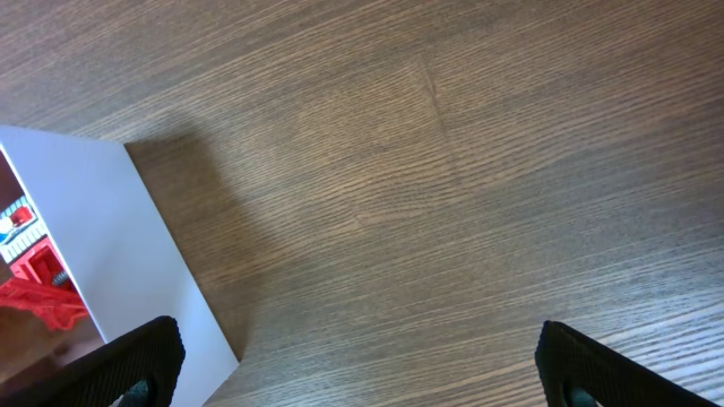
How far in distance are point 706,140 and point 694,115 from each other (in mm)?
18

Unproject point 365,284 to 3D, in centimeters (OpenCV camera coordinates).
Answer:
(0.5, 5.8, 26.0)

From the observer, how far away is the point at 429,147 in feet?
0.823

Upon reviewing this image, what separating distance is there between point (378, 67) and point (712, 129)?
0.709 feet

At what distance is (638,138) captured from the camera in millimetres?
235

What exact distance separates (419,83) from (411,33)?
0.034 metres

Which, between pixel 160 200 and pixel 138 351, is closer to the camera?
pixel 138 351

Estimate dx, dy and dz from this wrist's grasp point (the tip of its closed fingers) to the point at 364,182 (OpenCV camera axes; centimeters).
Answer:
(0.5, -4.8, 16.2)

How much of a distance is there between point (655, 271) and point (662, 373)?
0.222 ft

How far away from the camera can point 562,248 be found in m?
0.243

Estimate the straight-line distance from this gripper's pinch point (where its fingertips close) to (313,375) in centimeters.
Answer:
19.8

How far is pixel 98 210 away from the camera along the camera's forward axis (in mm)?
232

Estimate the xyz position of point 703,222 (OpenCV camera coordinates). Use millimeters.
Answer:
(220, 13, 233)

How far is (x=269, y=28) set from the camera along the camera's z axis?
0.260 m

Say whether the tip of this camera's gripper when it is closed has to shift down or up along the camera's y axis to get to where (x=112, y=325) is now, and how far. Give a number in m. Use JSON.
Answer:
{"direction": "down", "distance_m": 0.034}

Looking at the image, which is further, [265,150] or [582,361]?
[265,150]

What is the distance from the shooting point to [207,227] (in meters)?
0.272

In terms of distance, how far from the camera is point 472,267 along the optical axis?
0.822 feet

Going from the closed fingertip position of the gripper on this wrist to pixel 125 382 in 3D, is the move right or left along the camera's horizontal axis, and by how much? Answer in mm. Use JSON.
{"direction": "left", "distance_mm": 47}

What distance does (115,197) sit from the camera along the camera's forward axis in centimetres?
25.1

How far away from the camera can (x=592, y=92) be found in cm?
23.7

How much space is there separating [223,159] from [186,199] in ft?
0.137

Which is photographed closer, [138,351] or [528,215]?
[138,351]

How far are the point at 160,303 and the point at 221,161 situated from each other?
0.107m

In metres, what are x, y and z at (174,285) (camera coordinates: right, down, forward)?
(-0.133, 0.060, 0.264)
